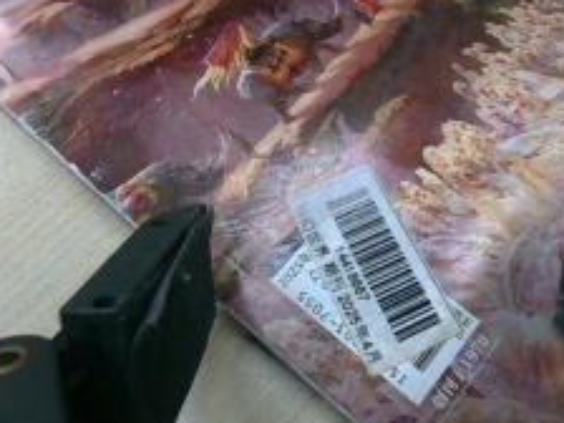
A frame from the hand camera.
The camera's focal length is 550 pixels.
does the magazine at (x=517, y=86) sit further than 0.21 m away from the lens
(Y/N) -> N
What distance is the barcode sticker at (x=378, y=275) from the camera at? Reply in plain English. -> Estimated at 0.11 m.
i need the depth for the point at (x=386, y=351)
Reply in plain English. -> It's 0.10 m away.
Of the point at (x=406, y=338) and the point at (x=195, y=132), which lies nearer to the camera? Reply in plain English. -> That would be the point at (x=406, y=338).
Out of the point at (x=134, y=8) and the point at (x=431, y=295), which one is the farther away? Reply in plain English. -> Farther: the point at (x=134, y=8)
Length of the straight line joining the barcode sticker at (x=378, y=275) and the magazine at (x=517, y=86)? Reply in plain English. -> They're about 0.06 m apart.
